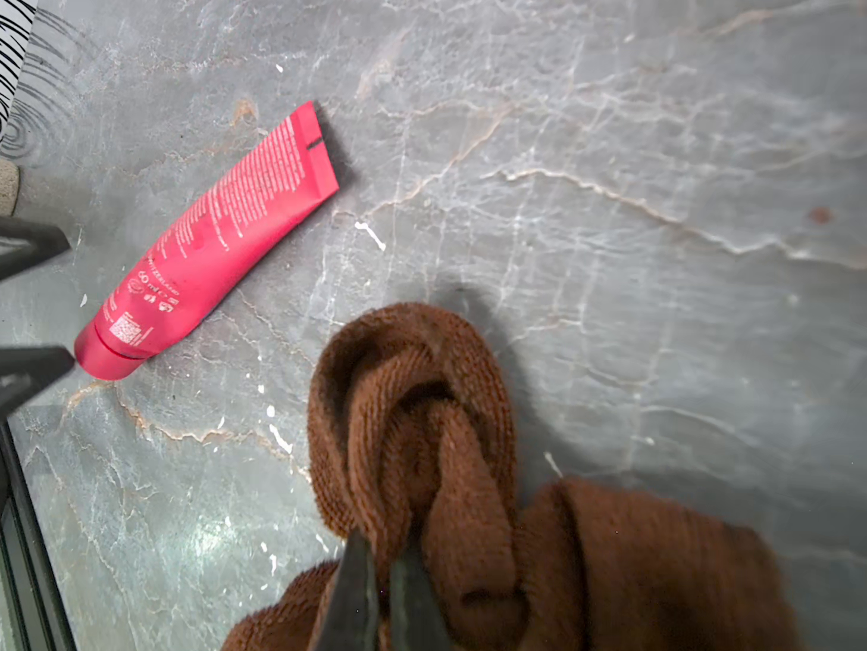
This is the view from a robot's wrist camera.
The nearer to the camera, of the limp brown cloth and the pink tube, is the limp brown cloth.
